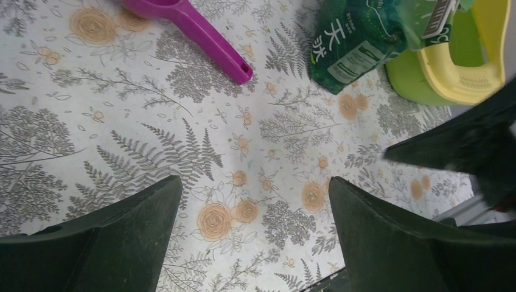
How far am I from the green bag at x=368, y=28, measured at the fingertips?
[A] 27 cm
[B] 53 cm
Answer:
A
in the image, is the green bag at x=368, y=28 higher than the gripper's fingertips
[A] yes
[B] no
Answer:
A
